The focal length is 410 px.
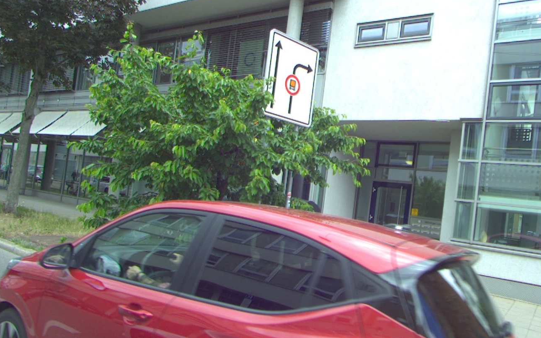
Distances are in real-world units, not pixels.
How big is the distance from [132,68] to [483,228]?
869 centimetres

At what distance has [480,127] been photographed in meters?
9.88

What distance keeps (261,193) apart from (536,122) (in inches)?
257

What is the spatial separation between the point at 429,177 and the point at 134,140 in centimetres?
1282

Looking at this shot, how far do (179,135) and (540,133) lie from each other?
13395mm

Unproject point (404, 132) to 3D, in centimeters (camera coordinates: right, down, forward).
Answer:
(378, -100, 1138)

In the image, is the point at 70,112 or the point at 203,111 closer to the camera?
the point at 203,111

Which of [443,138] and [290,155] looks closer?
[290,155]

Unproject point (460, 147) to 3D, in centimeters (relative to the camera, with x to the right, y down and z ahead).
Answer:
(482, -54, 1013)

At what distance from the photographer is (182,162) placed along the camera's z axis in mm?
5657

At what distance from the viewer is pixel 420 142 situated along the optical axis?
12358 millimetres

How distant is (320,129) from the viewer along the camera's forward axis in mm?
6938

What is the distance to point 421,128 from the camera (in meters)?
10.7

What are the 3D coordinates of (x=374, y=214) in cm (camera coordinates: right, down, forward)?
(340, 142, 1309)

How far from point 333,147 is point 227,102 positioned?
96.4 inches

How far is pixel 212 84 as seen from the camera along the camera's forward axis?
18.2 feet

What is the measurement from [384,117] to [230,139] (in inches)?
237

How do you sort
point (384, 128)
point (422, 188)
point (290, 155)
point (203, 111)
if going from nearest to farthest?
point (290, 155), point (203, 111), point (384, 128), point (422, 188)

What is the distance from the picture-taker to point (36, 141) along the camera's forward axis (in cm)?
2429

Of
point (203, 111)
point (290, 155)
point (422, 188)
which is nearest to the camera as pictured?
point (290, 155)

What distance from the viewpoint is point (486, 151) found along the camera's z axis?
9.64m

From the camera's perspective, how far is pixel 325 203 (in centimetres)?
1199

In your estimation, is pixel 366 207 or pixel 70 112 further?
pixel 70 112
